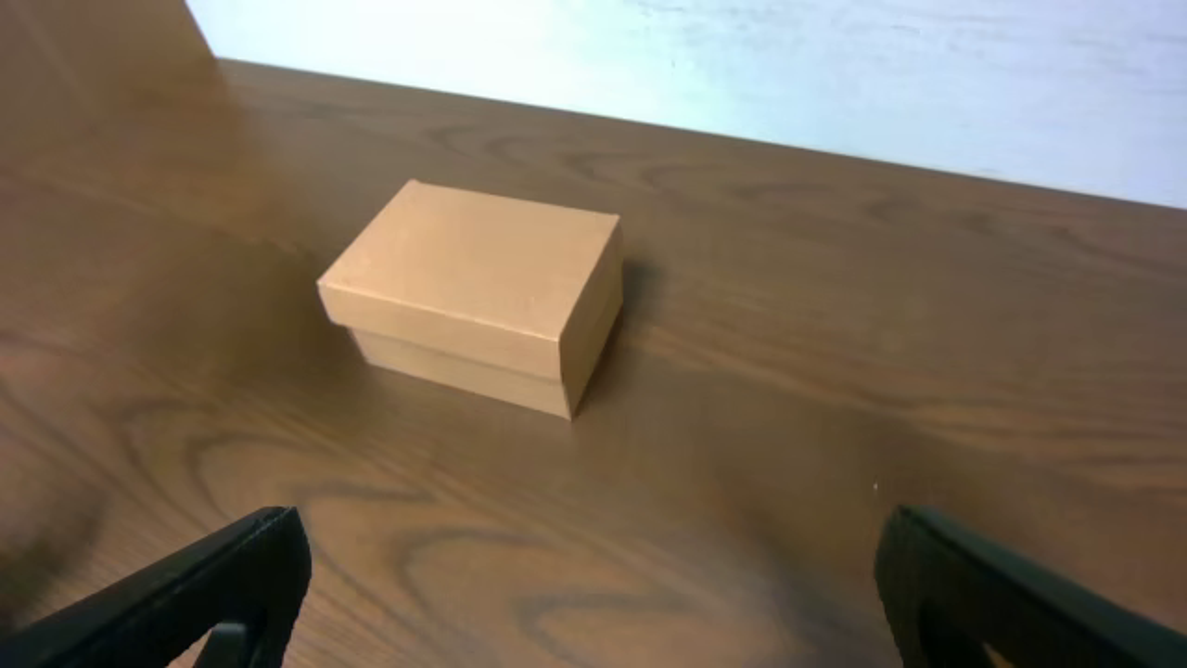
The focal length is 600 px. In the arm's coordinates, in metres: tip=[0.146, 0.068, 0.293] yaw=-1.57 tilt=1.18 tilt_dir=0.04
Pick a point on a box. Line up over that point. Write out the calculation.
Box: pixel (472, 288)
Spot straight below the gripper: below the picture
Gap right in the picture ≈ -0.105 m
Gap up in the picture ≈ 0.275 m
Picture right, in the arm's axes = (cos(yaw), sin(yaw)) = (cos(-1.57), sin(-1.57)) = (0.001, -1.000)
Picture up, in the arm's axes = (-sin(yaw), cos(yaw)) = (1.000, 0.001)
Move = gap right × picture right + gap up × picture up = -0.105 × (0.001, -1.000) + 0.275 × (1.000, 0.001) = (0.275, 0.105) m
Goal = tip + move = (0.146, 0.068) + (0.275, 0.105) = (0.421, 0.173) m
Length of the move = √(0.275² + 0.105²) = 0.294 m
Lined up already (within 0.02 m)? 0.294 ≥ 0.02, so no
